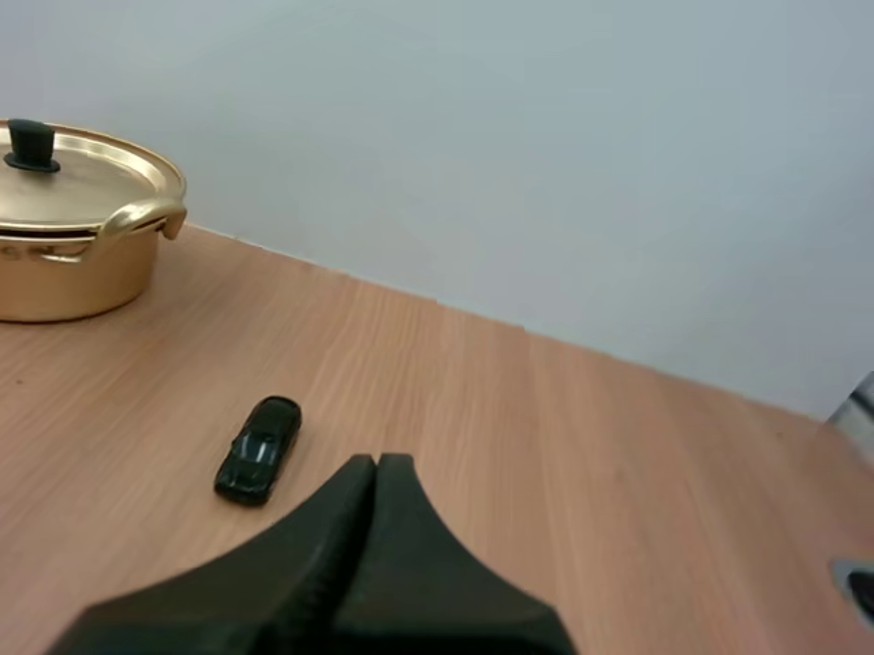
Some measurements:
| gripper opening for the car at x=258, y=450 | 1.1 inches |
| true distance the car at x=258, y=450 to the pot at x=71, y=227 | 6.4 inches |
